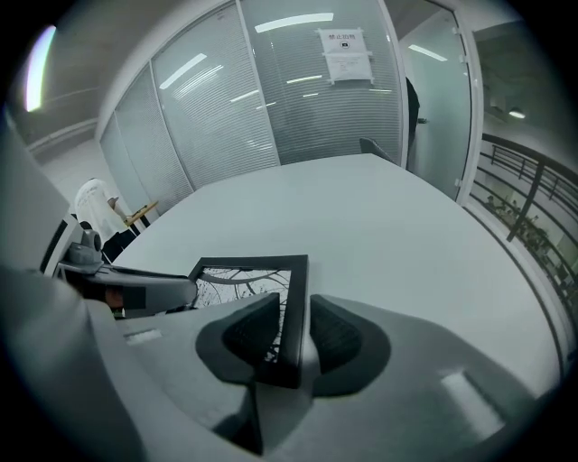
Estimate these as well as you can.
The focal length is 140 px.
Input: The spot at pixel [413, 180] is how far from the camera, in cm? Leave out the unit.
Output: 26.8
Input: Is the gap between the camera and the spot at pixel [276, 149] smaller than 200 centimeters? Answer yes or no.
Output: Yes.
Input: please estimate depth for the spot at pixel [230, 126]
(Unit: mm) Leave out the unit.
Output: 1002
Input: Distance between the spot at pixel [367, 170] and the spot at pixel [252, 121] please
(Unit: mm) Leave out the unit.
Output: 1082
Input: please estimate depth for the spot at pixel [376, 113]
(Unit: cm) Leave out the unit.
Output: 79.7
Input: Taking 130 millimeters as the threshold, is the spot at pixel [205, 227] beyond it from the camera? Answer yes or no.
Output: Yes.
